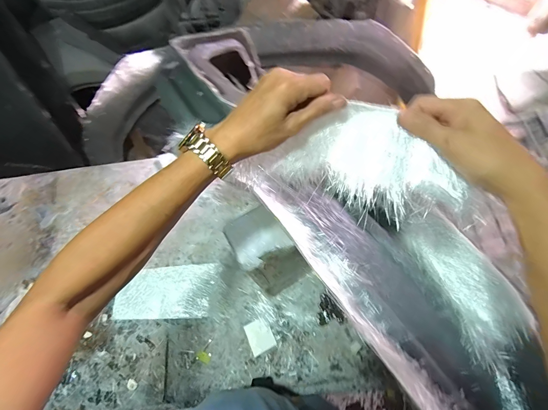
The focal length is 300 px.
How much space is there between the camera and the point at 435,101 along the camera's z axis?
289 millimetres

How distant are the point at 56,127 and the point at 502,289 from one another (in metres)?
1.76

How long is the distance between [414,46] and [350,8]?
392 mm

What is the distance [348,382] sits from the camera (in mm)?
634

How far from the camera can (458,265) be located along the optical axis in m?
0.45

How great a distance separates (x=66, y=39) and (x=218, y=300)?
1341 mm

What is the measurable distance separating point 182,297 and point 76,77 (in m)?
1.27

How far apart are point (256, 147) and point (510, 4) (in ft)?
8.33

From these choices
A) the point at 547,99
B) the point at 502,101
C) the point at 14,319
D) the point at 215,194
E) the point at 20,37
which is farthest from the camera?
the point at 502,101

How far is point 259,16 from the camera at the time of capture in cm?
127.4

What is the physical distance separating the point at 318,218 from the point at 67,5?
5.107 feet

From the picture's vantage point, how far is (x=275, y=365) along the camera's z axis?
662 millimetres

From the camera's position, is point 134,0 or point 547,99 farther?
point 547,99

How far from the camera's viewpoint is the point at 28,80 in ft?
4.26

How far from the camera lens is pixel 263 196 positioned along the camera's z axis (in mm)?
435

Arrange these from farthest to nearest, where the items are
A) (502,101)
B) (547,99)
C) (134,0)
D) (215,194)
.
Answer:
(502,101)
(547,99)
(134,0)
(215,194)

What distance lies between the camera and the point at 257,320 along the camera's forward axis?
704 millimetres

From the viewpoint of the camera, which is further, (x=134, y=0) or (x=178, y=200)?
(x=134, y=0)

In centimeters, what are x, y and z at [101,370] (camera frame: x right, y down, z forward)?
(-39.6, 38.0, 67.9)

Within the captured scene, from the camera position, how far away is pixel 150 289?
0.75 meters

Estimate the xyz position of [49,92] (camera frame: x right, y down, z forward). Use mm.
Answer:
(-1032, -520, 1364)

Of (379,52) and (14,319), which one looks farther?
(379,52)

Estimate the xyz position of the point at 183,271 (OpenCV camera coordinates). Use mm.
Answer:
(-231, 169, 755)
